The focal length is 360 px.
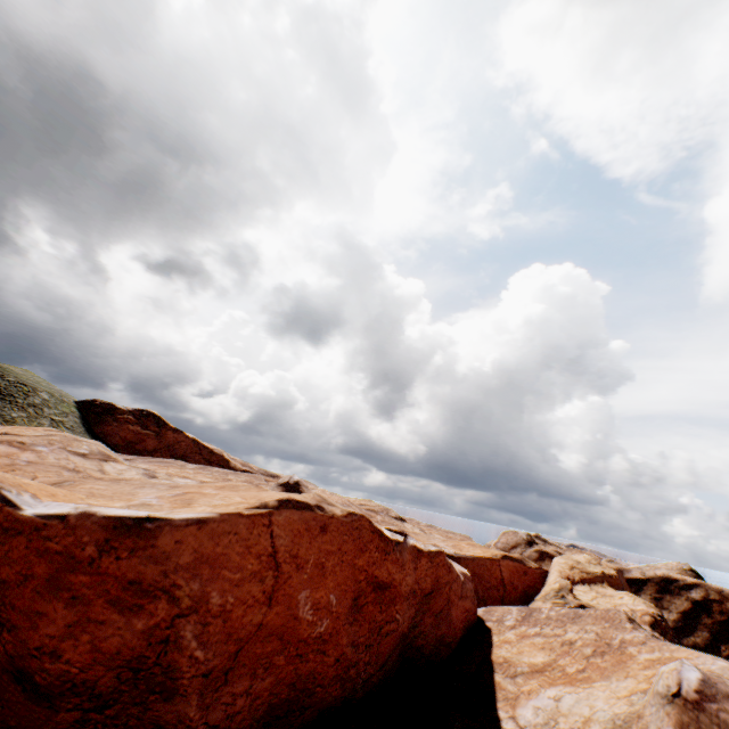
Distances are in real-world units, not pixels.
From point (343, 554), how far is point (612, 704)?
512 inches

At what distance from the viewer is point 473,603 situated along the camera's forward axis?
80.9 ft

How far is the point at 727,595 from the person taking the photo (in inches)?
1421

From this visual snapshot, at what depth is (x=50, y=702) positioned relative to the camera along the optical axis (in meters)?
10.1

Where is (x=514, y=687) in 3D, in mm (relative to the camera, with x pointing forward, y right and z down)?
(18484, 7596, 16376)

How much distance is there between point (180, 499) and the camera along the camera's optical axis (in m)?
13.9

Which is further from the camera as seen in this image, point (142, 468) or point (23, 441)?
point (142, 468)

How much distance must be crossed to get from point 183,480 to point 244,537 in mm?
13156

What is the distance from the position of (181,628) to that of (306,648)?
17.4 ft

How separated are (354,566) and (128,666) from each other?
8.16m

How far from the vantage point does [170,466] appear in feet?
125

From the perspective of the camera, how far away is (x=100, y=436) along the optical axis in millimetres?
49969

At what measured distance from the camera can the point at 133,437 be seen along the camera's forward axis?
5150cm

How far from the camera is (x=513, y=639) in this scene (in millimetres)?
22172

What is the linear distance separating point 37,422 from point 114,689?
141ft

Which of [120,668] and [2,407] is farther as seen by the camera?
[2,407]

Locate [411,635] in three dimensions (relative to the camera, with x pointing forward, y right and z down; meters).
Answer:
(20.53, 2.66, 15.24)

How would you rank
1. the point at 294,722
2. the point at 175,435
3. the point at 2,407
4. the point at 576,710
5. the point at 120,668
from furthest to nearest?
the point at 175,435
the point at 2,407
the point at 576,710
the point at 294,722
the point at 120,668

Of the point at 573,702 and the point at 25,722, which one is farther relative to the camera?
the point at 573,702

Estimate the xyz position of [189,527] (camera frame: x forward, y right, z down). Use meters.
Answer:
(10.88, -5.22, 4.88)

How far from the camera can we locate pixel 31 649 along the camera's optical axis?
9688 mm

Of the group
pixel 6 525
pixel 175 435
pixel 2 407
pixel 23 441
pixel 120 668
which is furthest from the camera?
pixel 175 435

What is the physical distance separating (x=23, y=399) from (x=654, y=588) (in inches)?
2947
